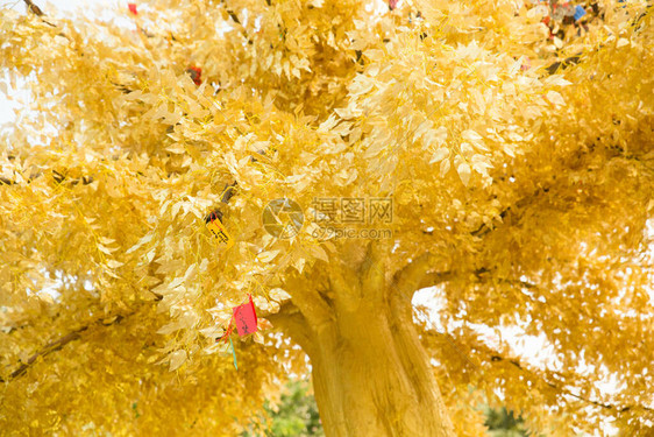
* **approx. length of the red hanging tag seen at (246,318):** 0.10 m
* **required jaw opening for the red hanging tag seen at (246,318):** 0.05 m
* **sensor-to-red hanging tag seen at (246,318) distance:** 2.18 m
